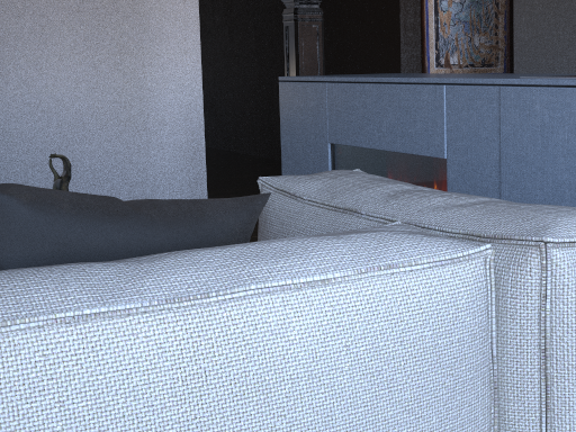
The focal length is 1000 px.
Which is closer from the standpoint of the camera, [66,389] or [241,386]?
[66,389]

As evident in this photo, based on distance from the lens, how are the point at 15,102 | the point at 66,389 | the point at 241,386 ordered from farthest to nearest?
1. the point at 15,102
2. the point at 241,386
3. the point at 66,389

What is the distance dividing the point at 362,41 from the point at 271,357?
21.8 ft

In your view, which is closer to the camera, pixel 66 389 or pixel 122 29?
pixel 66 389

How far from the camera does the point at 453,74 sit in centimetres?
391

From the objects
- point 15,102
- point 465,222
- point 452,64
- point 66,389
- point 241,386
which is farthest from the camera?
point 452,64

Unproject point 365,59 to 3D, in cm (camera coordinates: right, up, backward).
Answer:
(59, 121, -766)

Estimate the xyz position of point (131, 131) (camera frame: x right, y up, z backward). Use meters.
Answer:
(-0.98, 0.54, -6.43)

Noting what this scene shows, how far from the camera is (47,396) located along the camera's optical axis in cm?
111

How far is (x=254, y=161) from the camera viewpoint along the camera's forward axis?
9333 mm

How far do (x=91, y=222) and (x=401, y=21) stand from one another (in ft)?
19.6

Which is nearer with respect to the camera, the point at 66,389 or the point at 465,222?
the point at 66,389

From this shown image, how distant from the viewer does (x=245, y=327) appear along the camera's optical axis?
47.3 inches

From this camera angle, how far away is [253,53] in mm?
9673

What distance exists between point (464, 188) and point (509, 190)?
25 centimetres

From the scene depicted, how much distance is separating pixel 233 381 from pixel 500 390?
45cm

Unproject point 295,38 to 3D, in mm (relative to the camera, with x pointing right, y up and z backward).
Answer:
(36, 837, -4715)

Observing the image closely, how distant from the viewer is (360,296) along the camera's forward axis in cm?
127

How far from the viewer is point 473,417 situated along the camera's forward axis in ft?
4.45

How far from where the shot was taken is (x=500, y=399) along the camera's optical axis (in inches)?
56.5

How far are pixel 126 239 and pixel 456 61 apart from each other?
6.16m

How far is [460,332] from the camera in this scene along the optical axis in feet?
4.36

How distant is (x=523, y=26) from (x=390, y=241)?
545cm
